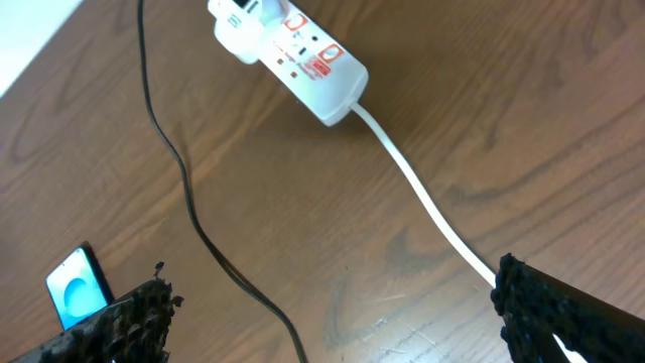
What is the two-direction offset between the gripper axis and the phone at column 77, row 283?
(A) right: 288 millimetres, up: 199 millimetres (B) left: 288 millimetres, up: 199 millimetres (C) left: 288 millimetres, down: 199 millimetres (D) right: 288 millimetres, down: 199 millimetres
(C) left: 288 millimetres, down: 199 millimetres
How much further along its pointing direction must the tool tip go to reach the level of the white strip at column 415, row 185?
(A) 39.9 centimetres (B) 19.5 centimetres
(B) 19.5 centimetres
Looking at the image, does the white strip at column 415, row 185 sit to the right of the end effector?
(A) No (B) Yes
(B) Yes
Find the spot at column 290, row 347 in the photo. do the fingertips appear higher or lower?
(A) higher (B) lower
(A) higher
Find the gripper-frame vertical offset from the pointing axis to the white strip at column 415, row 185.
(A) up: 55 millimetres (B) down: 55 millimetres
(B) down: 55 millimetres
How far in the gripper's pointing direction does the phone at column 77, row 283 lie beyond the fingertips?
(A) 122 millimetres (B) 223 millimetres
(B) 223 millimetres
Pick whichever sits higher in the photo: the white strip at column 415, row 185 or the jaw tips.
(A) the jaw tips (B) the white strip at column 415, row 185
(B) the white strip at column 415, row 185
